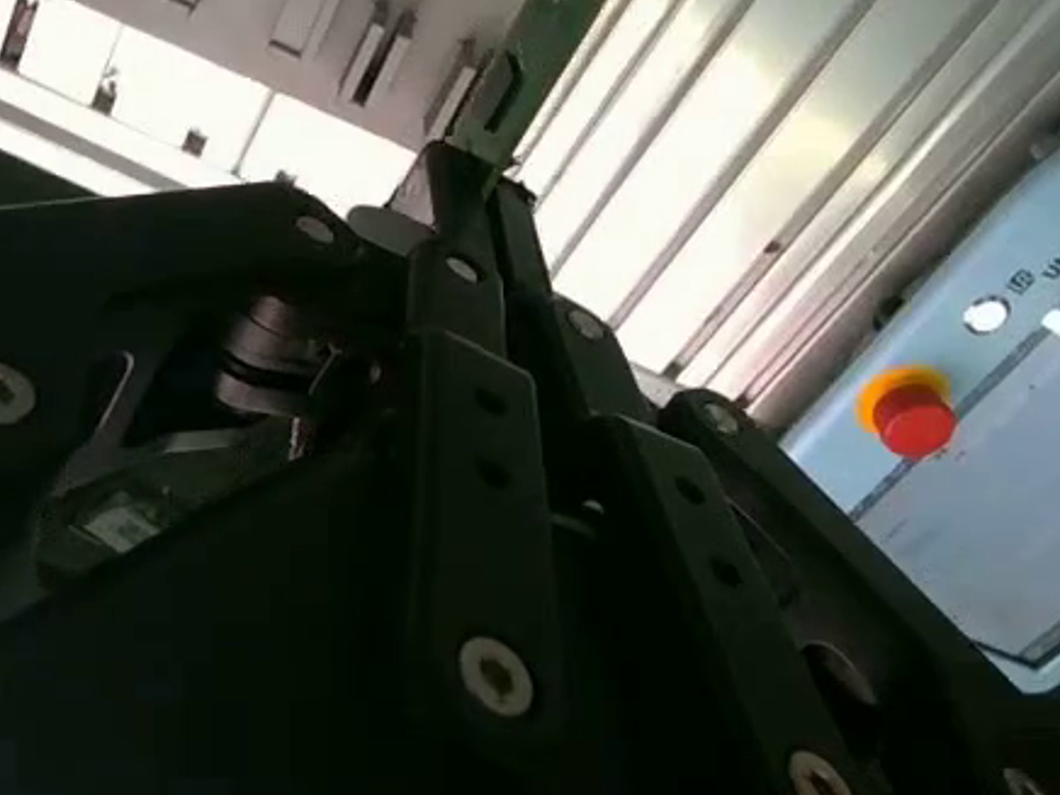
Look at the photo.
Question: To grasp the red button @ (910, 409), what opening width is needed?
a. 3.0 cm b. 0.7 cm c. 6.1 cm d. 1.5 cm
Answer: a.

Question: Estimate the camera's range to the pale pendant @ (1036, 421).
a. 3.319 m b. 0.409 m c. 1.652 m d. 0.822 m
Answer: b.

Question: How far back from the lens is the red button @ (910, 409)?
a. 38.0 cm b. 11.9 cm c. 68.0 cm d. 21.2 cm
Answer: a.

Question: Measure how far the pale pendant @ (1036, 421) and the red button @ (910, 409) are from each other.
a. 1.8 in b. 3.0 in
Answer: b.

